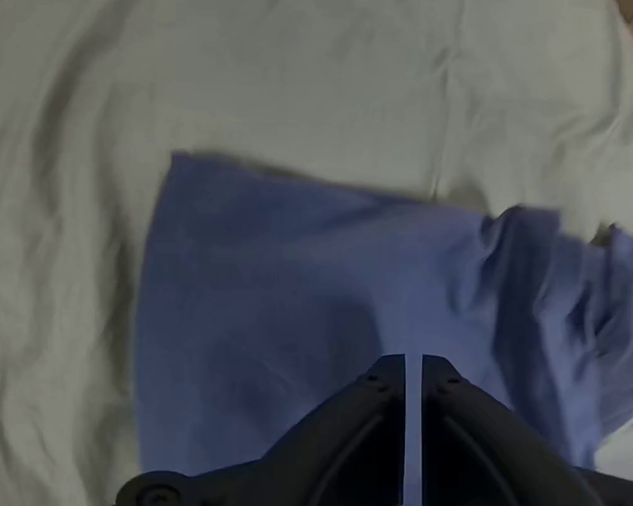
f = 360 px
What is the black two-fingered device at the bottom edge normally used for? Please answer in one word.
Gripping

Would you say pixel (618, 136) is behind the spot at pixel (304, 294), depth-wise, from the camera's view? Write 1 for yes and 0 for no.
1

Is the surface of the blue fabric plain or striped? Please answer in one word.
Plain

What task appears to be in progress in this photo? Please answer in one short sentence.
The gripper appears to be handling or folding a piece of cloth.

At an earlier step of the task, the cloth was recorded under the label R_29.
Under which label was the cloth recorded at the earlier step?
The label R_29

